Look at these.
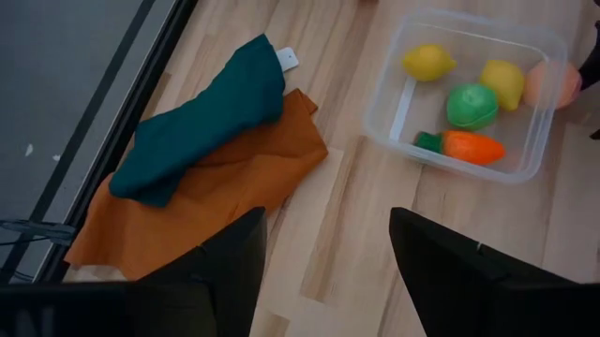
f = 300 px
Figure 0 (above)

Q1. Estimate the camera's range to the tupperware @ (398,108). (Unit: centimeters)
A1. 38.1 centimetres.

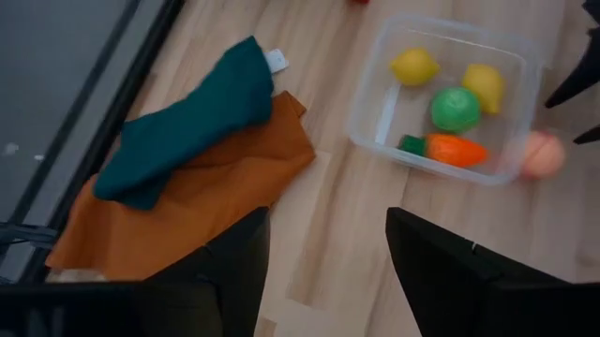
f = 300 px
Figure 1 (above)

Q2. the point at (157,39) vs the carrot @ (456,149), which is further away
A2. The point at (157,39).

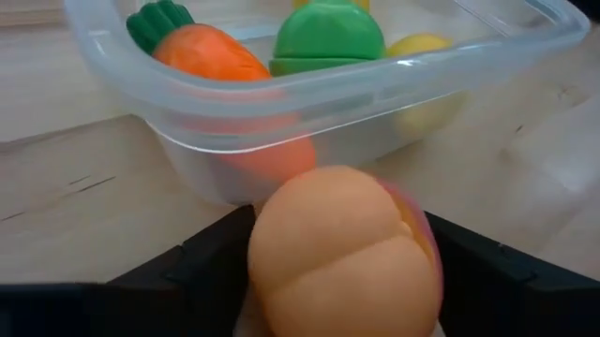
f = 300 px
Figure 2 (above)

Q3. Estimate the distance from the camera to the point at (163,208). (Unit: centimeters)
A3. 9.1 centimetres.

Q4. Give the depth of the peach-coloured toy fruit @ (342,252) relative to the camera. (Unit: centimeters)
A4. 7.3 centimetres.

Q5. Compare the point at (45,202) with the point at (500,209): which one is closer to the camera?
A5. The point at (45,202).

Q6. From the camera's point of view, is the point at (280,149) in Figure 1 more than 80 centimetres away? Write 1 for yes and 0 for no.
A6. 0

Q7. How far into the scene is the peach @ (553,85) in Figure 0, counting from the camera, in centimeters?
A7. 30.9 centimetres.

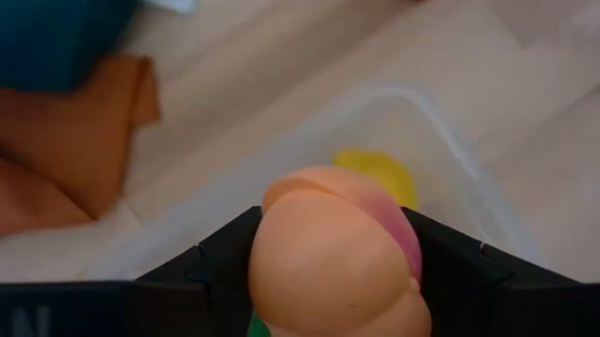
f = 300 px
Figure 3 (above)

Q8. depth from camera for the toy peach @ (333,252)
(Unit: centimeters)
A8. 6.9 centimetres.

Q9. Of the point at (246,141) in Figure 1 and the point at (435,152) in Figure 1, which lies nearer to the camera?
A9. The point at (435,152) in Figure 1.

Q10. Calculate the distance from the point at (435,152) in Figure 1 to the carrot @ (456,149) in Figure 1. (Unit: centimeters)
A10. 2.0 centimetres.

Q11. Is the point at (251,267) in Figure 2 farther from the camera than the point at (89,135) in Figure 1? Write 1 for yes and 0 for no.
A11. 0

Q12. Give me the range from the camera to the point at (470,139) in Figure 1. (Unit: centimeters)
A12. 36.0 centimetres.

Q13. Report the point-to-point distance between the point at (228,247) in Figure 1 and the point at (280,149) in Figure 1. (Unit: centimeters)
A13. 31.3 centimetres.

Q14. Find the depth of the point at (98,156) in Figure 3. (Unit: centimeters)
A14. 18.9 centimetres.

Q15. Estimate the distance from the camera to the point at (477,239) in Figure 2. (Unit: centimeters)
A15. 7.8 centimetres.

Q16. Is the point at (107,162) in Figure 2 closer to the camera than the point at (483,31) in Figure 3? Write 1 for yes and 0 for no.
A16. 1

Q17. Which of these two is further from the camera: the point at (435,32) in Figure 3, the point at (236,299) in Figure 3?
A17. The point at (435,32) in Figure 3.

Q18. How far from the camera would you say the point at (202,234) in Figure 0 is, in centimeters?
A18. 34.5 centimetres.

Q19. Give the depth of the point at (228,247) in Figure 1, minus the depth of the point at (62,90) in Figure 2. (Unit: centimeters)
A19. -3.8 centimetres.

